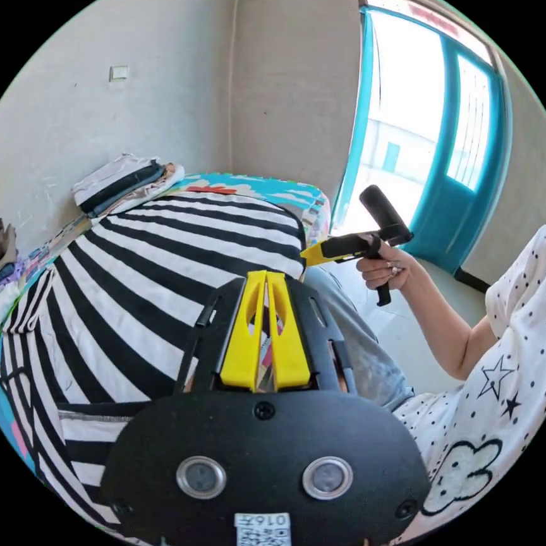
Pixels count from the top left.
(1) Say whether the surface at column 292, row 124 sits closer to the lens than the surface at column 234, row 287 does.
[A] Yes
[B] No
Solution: B
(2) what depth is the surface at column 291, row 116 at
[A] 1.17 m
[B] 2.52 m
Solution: A
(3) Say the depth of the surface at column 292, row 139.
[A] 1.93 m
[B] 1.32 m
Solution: B
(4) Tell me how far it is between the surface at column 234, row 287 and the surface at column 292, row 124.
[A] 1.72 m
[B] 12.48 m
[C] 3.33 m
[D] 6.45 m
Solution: A
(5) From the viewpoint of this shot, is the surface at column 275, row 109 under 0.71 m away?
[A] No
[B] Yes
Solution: A
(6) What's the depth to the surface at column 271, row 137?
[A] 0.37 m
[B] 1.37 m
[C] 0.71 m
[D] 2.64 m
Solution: B
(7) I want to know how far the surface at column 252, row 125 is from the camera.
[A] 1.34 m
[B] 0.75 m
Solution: A
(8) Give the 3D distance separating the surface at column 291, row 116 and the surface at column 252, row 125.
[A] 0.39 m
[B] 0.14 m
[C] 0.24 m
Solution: A
